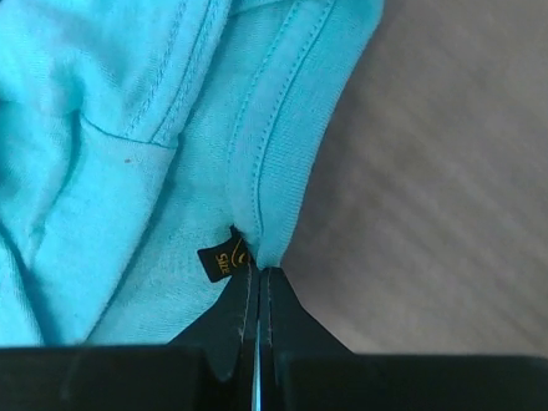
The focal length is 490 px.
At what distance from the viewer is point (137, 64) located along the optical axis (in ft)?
0.415

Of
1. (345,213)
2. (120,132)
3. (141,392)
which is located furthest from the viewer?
(345,213)

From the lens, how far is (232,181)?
136 mm

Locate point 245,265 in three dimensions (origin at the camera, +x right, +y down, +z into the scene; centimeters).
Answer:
(-0.8, 1.7, 14.0)

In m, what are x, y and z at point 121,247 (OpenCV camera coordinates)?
(-0.043, 0.012, 0.137)

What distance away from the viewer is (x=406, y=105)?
140mm

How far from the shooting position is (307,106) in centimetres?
13.3

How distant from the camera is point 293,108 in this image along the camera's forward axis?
133mm

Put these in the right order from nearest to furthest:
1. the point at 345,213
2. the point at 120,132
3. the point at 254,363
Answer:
the point at 254,363
the point at 120,132
the point at 345,213

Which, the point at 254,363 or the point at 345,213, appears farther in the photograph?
the point at 345,213

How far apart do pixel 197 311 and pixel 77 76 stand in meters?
0.074

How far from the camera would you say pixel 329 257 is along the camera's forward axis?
152mm

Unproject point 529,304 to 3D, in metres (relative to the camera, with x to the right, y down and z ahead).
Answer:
(0.083, 0.032, 0.158)

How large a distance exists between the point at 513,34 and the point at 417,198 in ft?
0.172

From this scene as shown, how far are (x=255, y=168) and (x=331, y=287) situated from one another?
0.157 ft

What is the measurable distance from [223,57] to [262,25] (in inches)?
0.53

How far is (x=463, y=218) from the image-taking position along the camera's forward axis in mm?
150

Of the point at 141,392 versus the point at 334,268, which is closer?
the point at 141,392

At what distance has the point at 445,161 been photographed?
0.145 metres

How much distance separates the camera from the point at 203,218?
143mm

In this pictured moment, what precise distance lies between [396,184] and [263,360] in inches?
3.37

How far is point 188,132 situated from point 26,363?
10.8cm
